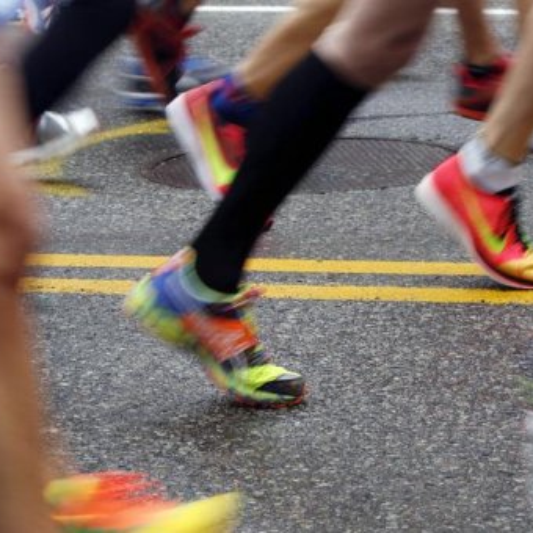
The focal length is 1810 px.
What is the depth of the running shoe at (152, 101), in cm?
614.5
